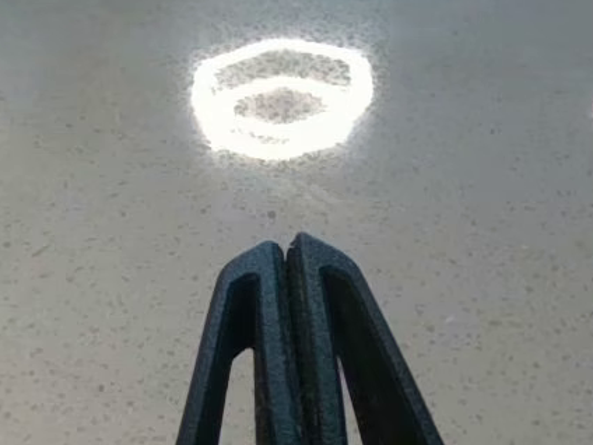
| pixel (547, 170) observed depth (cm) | 48.8 |
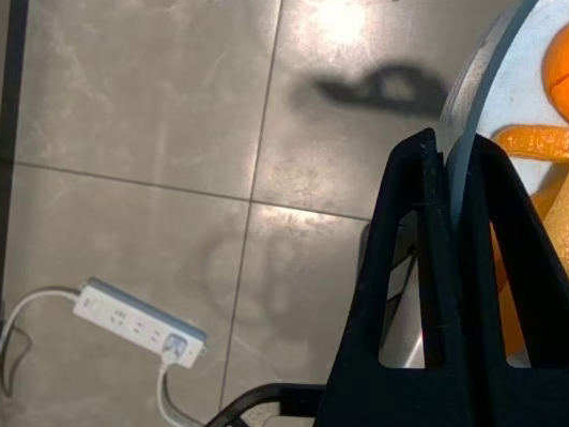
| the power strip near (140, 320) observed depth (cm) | 115.2 |
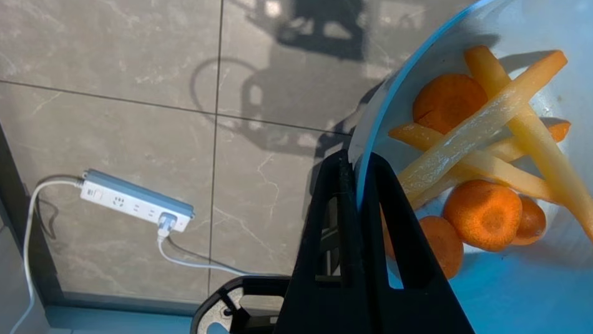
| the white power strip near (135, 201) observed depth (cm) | 81.0 |
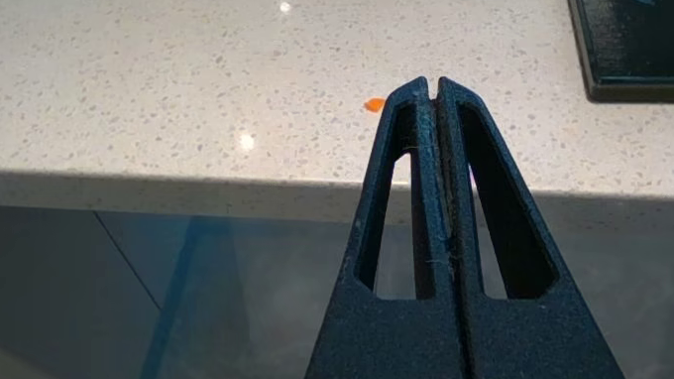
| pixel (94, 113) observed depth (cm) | 38.1 |
